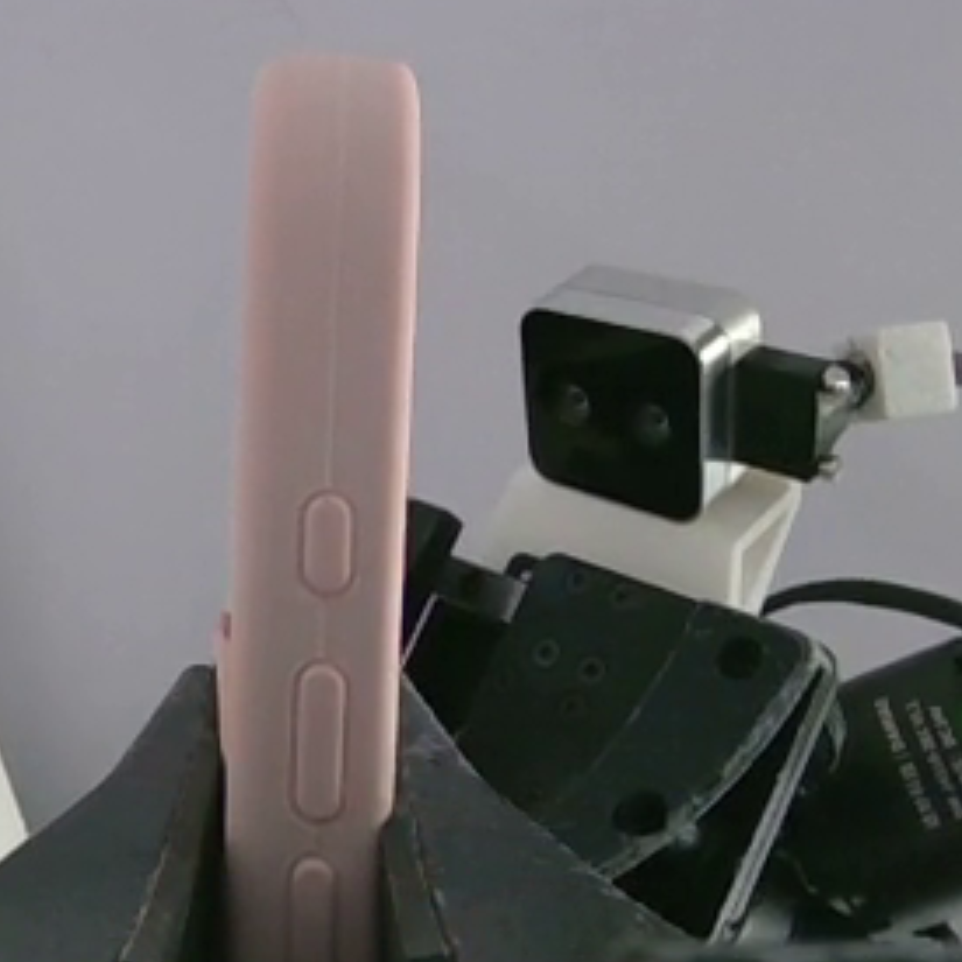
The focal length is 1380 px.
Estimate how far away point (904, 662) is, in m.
0.307
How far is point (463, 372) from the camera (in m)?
0.808
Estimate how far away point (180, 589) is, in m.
0.856
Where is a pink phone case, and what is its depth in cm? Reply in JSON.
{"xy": [334, 372], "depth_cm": 10.0}
